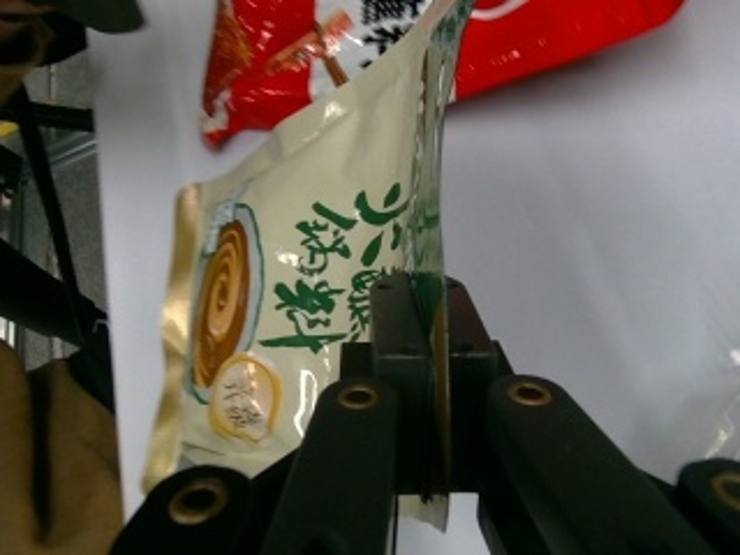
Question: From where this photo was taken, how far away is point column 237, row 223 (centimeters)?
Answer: about 18.3 centimeters

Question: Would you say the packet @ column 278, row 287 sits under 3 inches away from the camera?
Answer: no

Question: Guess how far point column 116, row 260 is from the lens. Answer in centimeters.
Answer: about 22.3 centimeters

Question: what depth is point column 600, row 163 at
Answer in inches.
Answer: about 6.9 inches

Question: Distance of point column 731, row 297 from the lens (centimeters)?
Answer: about 15.0 centimeters

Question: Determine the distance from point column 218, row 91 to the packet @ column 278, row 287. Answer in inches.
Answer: about 4.0 inches

